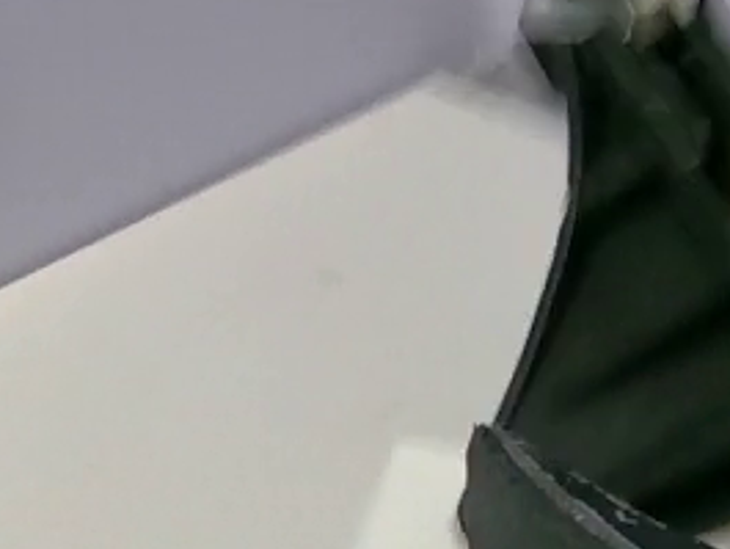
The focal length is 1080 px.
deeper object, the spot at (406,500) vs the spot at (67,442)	The spot at (67,442).
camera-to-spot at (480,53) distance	97 centimeters.
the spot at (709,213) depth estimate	24 centimeters.
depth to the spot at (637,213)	25 centimeters.
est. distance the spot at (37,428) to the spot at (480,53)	53 centimeters.
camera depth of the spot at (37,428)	63 centimeters.
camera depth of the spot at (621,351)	25 centimeters.
